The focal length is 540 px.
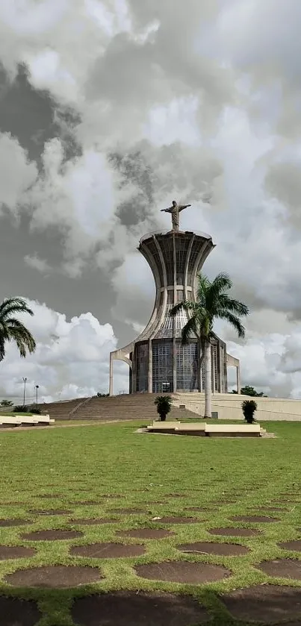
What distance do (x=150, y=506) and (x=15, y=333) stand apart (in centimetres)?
2926

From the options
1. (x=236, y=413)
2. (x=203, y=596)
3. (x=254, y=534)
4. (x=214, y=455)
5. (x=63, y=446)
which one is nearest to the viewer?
(x=203, y=596)

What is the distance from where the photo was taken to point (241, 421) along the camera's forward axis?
35906mm

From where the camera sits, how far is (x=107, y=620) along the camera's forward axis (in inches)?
116

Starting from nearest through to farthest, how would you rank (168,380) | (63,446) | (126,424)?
(63,446) → (126,424) → (168,380)

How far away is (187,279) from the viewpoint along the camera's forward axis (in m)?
72.4

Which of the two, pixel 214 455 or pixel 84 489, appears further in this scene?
pixel 214 455

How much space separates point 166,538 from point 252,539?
2.48 feet

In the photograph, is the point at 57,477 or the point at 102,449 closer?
the point at 57,477

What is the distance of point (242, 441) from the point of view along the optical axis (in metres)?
20.0

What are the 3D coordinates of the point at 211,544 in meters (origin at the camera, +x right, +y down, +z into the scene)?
(0.51, 1.95, 4.56)

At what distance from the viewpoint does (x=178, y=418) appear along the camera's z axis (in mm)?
38969

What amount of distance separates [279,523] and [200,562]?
1747 mm

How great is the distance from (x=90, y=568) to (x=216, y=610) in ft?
3.63

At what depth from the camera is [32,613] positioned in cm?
299

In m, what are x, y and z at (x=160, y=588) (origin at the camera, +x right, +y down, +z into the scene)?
(0.06, 1.72, 3.38)

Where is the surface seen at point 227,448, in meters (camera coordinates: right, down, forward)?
(2.35, 4.14, 16.59)

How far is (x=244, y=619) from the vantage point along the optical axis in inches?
116

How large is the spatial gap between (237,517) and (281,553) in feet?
5.03

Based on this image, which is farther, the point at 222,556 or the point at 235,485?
the point at 235,485

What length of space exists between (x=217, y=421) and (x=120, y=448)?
62.0ft

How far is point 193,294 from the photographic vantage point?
239 feet

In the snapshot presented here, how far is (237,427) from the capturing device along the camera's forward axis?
76.1ft
